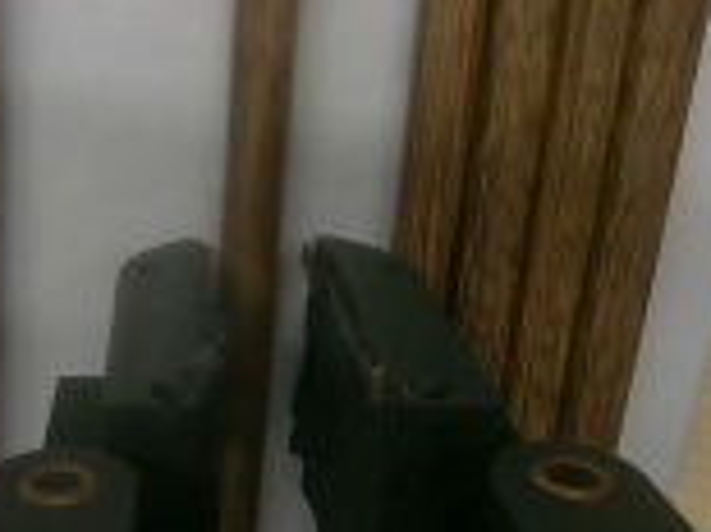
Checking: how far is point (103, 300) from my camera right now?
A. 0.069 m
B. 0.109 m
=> B
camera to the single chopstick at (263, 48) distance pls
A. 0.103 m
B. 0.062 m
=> A
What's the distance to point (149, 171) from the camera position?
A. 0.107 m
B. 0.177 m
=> A
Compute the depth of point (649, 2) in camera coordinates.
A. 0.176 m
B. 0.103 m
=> B
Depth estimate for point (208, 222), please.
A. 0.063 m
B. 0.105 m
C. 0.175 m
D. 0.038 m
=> B
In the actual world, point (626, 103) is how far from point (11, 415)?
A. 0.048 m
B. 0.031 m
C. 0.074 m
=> C
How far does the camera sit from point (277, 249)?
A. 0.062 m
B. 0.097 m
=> B
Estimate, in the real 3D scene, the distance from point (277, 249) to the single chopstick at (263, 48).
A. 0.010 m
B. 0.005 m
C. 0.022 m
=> C
